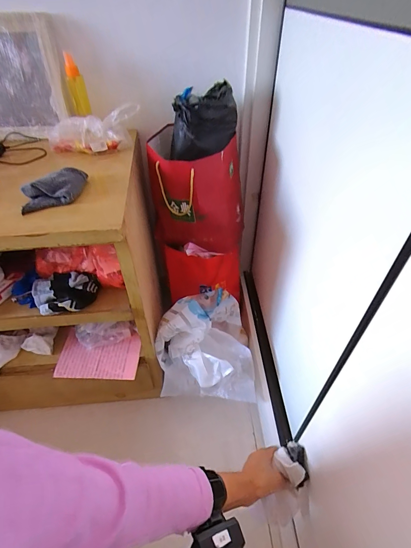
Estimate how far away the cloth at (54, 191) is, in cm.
55.7
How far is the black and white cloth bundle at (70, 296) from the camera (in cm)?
65.5
